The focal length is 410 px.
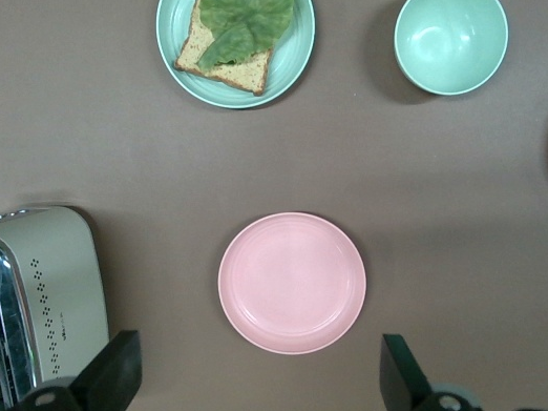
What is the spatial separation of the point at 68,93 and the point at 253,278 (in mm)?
351

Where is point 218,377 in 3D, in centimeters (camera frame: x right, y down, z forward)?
(-8.0, 25.1, 59.5)

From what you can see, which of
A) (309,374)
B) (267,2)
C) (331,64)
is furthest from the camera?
(309,374)

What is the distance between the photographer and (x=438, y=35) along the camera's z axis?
513mm

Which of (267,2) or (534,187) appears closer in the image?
(267,2)

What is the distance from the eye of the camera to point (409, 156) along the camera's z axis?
54.2 cm

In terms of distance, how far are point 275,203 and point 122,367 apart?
427 mm

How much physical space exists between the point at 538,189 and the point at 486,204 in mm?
73

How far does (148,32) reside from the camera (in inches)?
20.97

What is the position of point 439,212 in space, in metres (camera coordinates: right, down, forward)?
(0.227, 0.010, 0.551)

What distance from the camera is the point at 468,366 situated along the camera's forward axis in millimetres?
578

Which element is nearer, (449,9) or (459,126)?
(449,9)

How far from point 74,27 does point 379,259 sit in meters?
0.512

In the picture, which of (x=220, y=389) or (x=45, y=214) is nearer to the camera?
(x=45, y=214)

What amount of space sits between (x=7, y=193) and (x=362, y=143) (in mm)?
491

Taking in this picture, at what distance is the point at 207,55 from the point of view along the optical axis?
501mm

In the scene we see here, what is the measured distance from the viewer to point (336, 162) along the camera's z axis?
0.547 metres

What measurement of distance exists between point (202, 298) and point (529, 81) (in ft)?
1.749

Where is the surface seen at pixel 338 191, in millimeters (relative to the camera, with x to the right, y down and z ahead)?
(88, -19, 553)

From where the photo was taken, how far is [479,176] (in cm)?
54.2

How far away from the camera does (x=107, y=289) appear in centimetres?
58.1

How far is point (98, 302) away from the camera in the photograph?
1.796 feet

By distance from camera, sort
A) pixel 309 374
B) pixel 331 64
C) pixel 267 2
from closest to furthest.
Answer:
pixel 267 2 → pixel 331 64 → pixel 309 374
